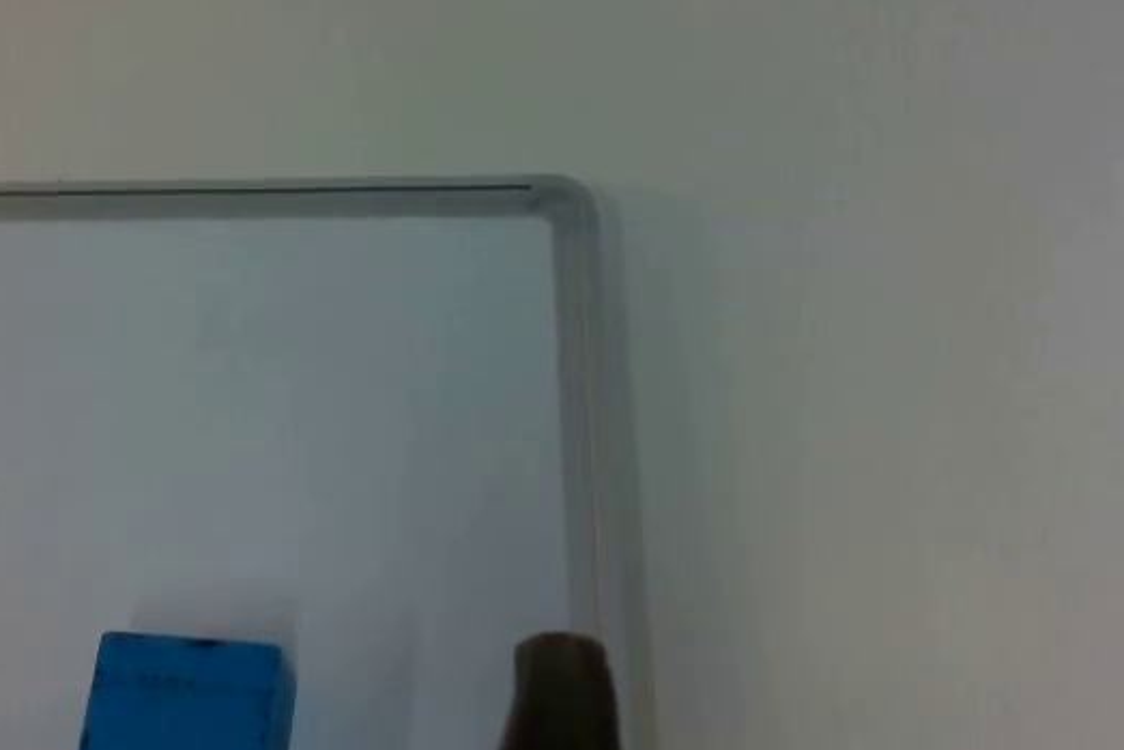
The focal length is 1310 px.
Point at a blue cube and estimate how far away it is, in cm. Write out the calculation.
Pixel: (183, 733)
Opposite edges: (82, 730), (289, 749)
Size in pixels = √((289 - 82)² + (749 - 730)²) = 208 px
Physical size ≈ 6.0 cm
Distance = focal length · physical size / size in pixels = 1310 · 6.0 / 208 = 37.8 cm
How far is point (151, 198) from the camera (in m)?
0.491
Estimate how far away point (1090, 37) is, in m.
0.522
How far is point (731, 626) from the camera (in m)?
0.416
